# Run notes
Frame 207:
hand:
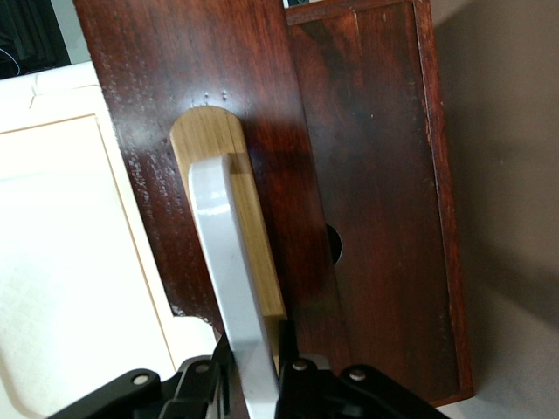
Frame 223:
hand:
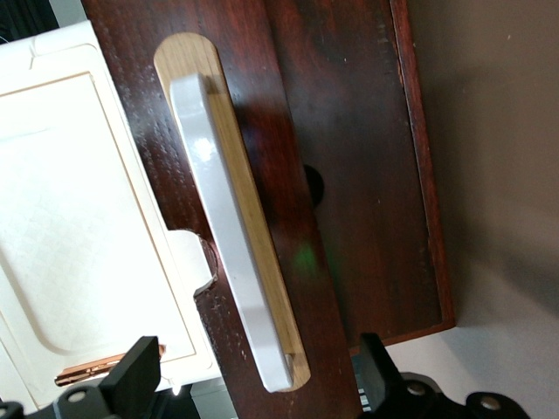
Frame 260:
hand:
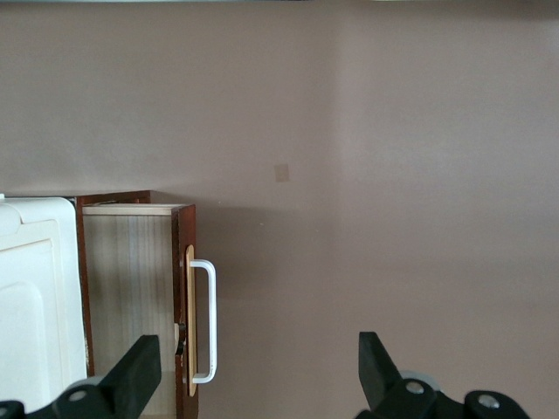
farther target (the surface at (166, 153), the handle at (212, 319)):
surface at (166, 153)
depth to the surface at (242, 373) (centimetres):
62.2
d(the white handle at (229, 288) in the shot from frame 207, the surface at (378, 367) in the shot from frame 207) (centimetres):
22.3
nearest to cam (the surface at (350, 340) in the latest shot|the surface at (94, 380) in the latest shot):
surface at (94, 380) in the latest shot
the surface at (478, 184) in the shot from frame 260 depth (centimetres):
57.0
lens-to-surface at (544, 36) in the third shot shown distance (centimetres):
53.8
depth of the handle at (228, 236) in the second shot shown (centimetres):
15.0
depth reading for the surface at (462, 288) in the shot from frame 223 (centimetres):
28.6
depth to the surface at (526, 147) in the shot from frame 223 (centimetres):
16.7
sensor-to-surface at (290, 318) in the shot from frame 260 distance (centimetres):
60.7
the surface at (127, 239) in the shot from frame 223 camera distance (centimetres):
29.8
